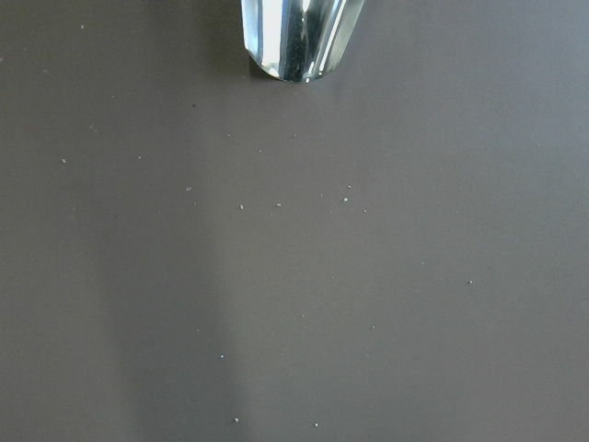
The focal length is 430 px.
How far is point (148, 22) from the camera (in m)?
0.313
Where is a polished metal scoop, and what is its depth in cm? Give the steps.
Location: (297, 39)
Endpoints: (245, 40), (348, 40)
Size in pixels = 348 - 245 = 103 px
True size ~ 7.2 cm
Depth = focal length * true size / size in pixels = 430 * 7.2 / 103 = 30.1 cm
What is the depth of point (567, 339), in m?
0.356
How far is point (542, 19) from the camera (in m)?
0.322
